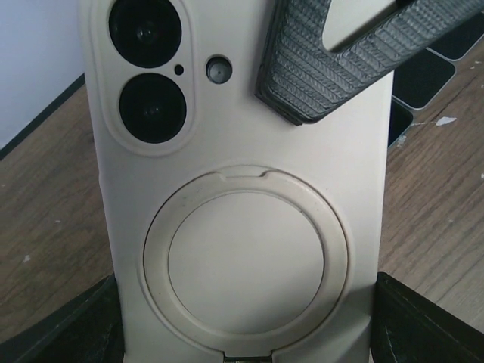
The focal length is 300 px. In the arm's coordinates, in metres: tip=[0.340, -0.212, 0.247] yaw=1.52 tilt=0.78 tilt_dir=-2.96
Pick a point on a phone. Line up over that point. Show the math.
Phone: pixel (244, 212)
Going straight down, the gripper lands at: (246, 292)
Offset right in the picture ≈ 0.005 m
Offset up in the picture ≈ 0.020 m
Picture right, in the arm's axes = (cos(yaw), sin(yaw)) = (cos(1.52), sin(1.52)) = (0.051, 0.999)
Picture up, in the arm's axes = (-sin(yaw), cos(yaw)) = (-0.999, 0.051)
Move = offset right * picture right + offset up * picture up = 0.005 * (0.051, 0.999) + 0.020 * (-0.999, 0.051) = (-0.020, 0.006) m
New position = tip + move = (0.340, -0.212) + (-0.020, 0.006) = (0.320, -0.206) m
Distance to move = sqrt((-0.020)^2 + 0.006^2) = 0.021 m
Lined up before moving (within 0.02 m)? 0.021 >= 0.02, so no
